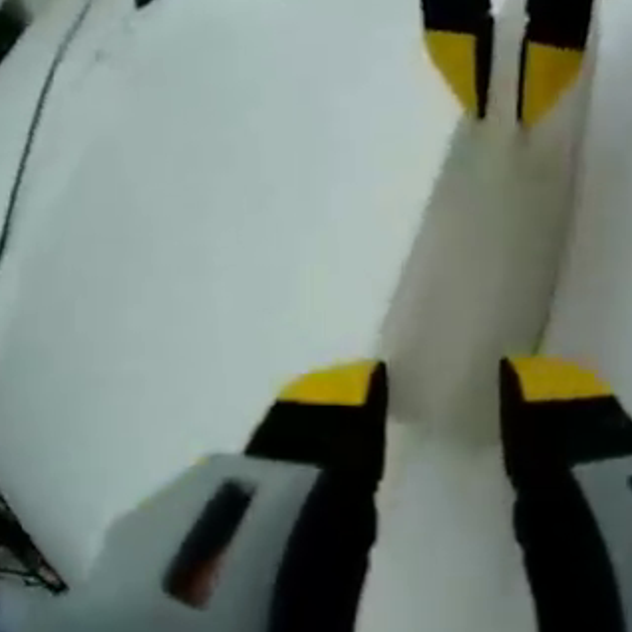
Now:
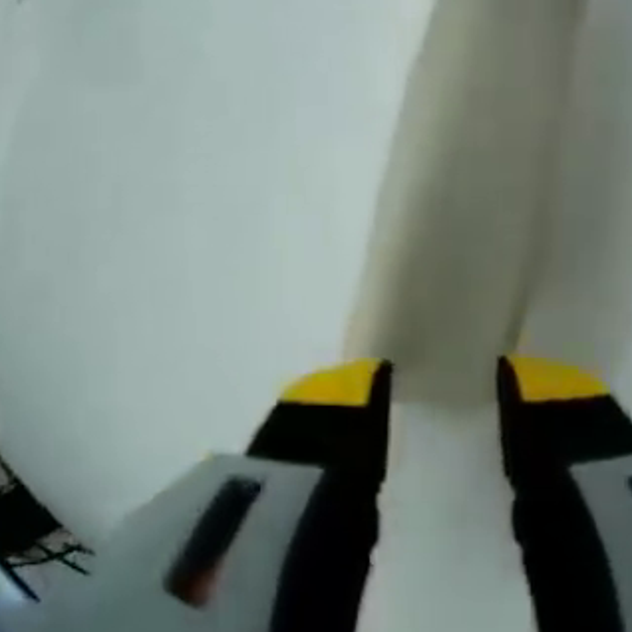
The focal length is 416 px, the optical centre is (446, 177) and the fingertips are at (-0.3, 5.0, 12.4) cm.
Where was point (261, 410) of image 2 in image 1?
[260, 411]
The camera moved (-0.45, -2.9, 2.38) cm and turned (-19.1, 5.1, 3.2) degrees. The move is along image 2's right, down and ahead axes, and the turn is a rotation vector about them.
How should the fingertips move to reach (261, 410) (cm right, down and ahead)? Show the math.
Match in image 1: (260, 411)
Lens distortion: too large to triangulate
Depth by eye ≈ 14.9 cm
Right of the camera ≈ -8.2 cm
Down from the camera ≈ 10.3 cm
Offset = (right, down, depth) - fingertips = (-8.2, 10.3, 14.9) - (-0.3, 5.0, 12.4) = (-7.9, 5.3, 2.5) cm
Would closing now pinch that exact spot? no
